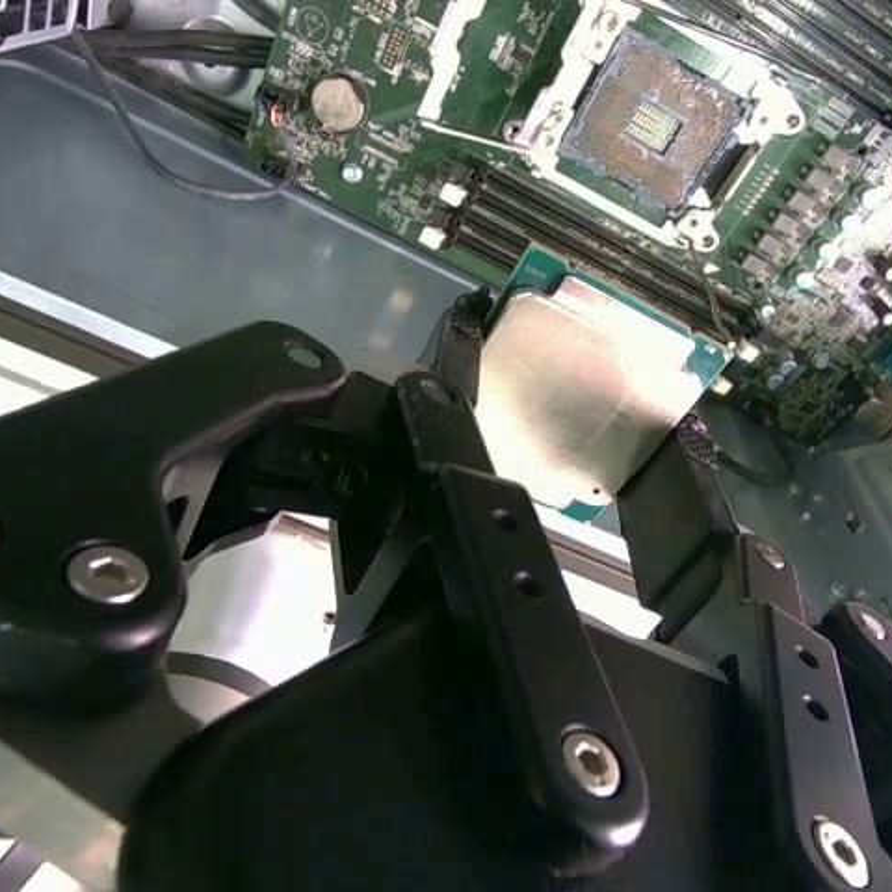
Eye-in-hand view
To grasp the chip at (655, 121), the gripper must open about 0.058 metres.
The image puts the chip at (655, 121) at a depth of 0.287 metres.
